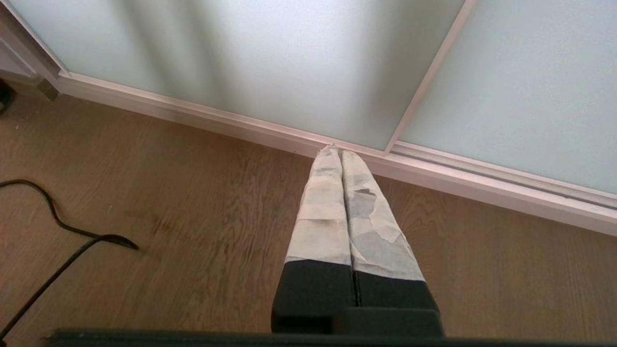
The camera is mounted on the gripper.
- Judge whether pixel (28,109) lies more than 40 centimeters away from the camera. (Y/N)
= Y.
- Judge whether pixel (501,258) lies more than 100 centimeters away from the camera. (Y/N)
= N.
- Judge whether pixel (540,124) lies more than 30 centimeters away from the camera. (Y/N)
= Y.
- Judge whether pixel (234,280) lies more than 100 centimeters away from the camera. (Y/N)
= N.
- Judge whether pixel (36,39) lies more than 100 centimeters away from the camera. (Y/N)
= N.
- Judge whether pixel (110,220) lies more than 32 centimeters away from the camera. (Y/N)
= Y.
